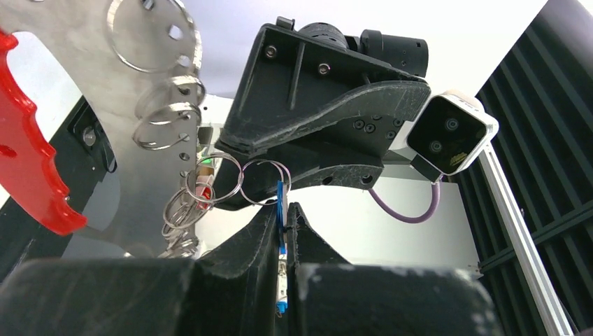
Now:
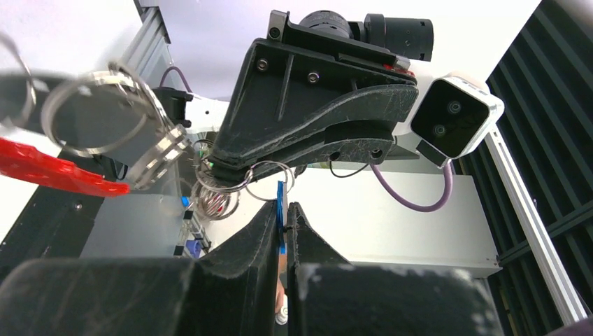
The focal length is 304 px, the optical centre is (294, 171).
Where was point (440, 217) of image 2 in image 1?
[426, 226]
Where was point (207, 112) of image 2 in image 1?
[205, 108]
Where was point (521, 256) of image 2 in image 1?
[502, 263]
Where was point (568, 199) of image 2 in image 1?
[548, 210]
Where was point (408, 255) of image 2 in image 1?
[393, 260]
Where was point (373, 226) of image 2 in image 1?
[360, 230]
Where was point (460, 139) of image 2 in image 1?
moved
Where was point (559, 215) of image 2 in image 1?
[539, 225]
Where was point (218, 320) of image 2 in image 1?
on the gripper
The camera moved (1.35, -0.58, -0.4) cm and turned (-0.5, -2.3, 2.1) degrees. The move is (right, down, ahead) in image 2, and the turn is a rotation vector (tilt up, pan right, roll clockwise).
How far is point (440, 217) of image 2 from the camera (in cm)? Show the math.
Same point in image 1: (426, 226)
Lens distortion: small
With the camera's turn undone = (426, 226) rotated by (0.5, 2.3, -2.1) degrees = (442, 219)
Parallax in x = 442 - 440 = 2 px, too small to triangulate
Estimated depth ≈ 300.0 cm
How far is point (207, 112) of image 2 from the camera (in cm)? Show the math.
Same point in image 1: (205, 108)
Lens distortion: small
With the camera's turn undone = (205, 108) rotated by (0.5, 2.3, -2.1) degrees = (216, 109)
Parallax in x = 216 - 207 = 9 px, too small to triangulate
Estimated depth ≈ 53.0 cm
